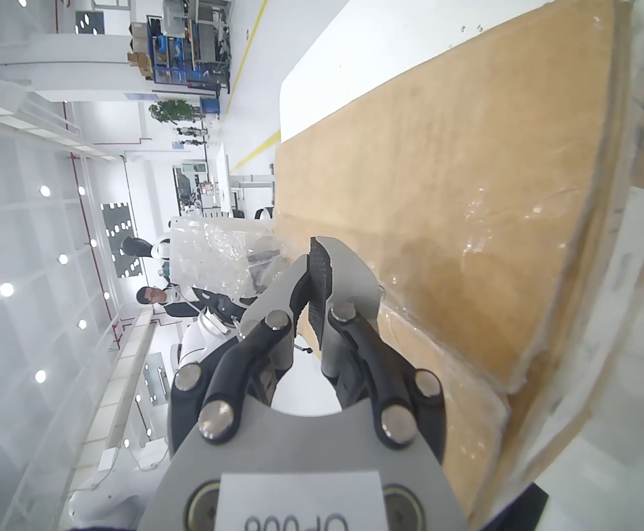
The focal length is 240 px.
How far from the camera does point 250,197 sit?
3545mm

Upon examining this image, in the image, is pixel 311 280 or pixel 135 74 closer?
pixel 311 280

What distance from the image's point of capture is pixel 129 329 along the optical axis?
6061 mm

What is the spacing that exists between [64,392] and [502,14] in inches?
254.17

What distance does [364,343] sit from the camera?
7.6cm

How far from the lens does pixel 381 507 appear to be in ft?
0.138

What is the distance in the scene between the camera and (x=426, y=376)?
69 mm

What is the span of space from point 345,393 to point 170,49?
6042 millimetres

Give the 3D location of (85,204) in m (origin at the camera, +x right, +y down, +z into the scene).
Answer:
(-5.369, -1.212, 5.396)

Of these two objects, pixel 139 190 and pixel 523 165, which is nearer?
pixel 523 165

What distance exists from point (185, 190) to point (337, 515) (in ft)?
21.716

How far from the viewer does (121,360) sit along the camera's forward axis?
209.35 inches

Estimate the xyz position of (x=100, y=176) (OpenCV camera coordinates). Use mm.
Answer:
(-4977, -1847, 5376)

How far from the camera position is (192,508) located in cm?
4.3

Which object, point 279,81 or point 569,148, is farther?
point 279,81

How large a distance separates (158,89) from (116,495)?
6.060m

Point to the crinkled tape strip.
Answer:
[216,247]

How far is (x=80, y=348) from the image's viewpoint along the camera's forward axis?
14.741 feet
